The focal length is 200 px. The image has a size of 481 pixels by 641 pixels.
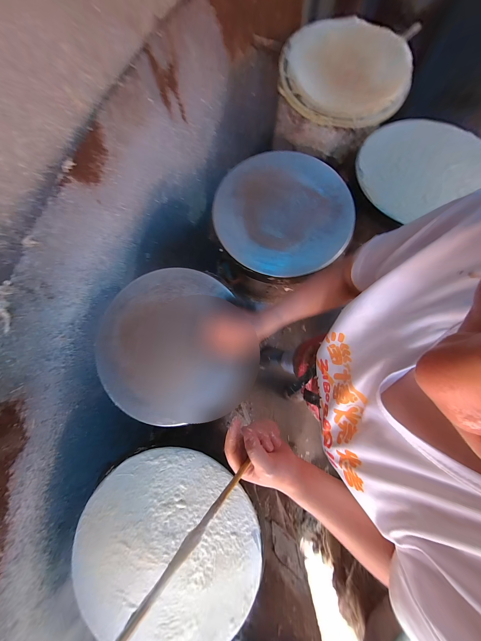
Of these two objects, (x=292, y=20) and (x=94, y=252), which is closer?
(x=94, y=252)

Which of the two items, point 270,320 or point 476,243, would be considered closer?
point 476,243

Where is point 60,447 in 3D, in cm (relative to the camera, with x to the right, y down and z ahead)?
(-45.4, 32.1, 51.5)

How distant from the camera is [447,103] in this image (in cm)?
116.2

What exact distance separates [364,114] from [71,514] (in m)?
1.401

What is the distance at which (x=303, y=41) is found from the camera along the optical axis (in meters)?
0.679

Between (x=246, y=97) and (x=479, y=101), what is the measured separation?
1.360 meters

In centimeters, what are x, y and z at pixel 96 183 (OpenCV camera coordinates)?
(-36.6, -34.9, 52.0)

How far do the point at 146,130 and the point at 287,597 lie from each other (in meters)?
1.347

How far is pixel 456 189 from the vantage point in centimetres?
55.7

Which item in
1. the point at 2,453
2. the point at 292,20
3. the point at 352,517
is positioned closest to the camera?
the point at 352,517

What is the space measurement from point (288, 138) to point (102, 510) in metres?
1.209

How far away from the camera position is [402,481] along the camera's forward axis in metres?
0.192

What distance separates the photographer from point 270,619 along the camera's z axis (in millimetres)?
453

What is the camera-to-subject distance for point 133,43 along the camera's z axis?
50.2 cm

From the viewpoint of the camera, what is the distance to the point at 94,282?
0.591 meters

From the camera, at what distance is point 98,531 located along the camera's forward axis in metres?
0.418

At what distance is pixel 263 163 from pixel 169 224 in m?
0.432

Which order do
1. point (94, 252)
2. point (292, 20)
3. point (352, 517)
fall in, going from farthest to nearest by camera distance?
point (292, 20)
point (94, 252)
point (352, 517)

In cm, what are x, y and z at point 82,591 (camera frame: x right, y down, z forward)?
(-31.9, 54.6, 41.2)

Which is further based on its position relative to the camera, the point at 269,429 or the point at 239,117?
the point at 239,117

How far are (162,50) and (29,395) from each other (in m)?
0.941

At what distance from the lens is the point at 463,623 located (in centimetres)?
13.9
